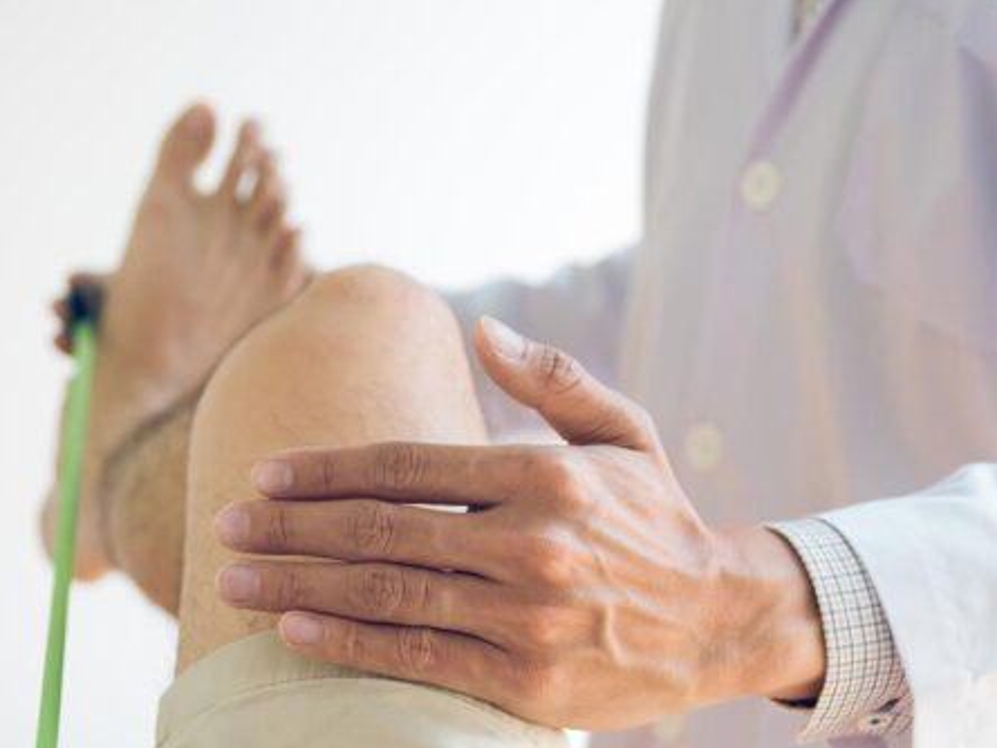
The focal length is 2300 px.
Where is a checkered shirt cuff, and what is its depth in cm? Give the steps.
Position in the image: (850, 643)
Endpoints: (821, 518), (870, 735)
Apparent size = √((870 - 821)² + (735 - 518)²) = 222 px
Physical size ≈ 7.6 cm
Distance from the camera = focal length × physical size / apparent size = 2300 × 7.6 / 222 = 78.7 cm
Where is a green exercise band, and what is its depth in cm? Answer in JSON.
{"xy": [63, 549], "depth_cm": 91.2}
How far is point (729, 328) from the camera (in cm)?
106.0
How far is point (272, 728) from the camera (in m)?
0.767
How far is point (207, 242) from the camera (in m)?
1.199
